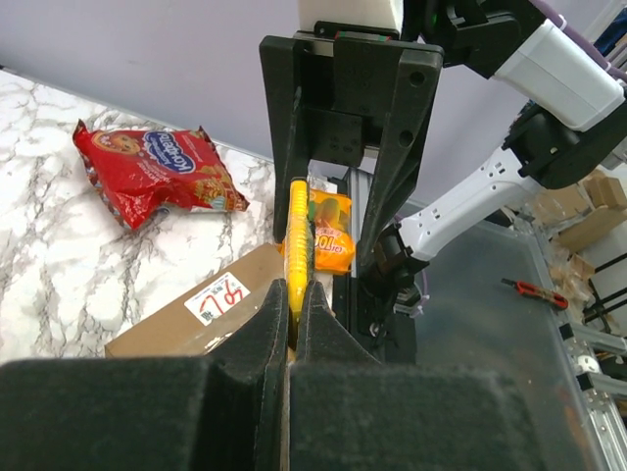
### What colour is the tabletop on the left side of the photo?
It is white with grey marble-like veins.

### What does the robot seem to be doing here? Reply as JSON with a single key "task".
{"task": "holding a slim object in its gripper near a table, possibly picking it up or handing it between two arms"}

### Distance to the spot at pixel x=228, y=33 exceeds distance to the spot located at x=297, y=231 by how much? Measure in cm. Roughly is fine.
50 cm more distance.

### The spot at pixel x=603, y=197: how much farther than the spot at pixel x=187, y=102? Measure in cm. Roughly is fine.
The spot at pixel x=603, y=197 is 137 cm farther back.

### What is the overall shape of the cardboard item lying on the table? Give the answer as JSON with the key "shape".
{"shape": "rectangular"}

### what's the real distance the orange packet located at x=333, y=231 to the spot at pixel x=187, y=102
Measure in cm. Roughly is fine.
~41 cm

